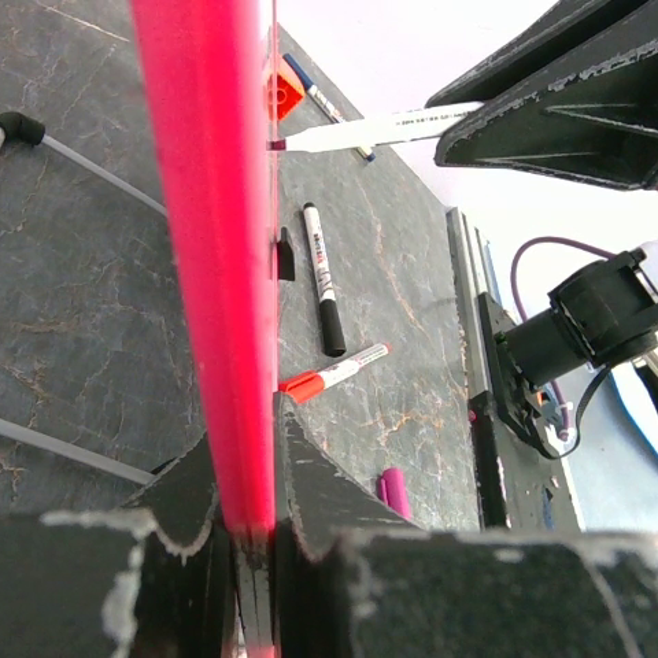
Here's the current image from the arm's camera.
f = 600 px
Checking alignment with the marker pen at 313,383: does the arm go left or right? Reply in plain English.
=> In the photo, the marker pen at 313,383 is found to the right of the gripper.
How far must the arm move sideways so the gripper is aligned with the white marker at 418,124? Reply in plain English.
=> The side offset from the fingertips to the white marker at 418,124 works out to 5.5 cm to the right.
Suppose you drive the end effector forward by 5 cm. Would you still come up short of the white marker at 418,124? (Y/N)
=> Y
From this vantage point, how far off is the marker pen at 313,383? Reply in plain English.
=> The marker pen at 313,383 is at a depth of 32.2 cm.
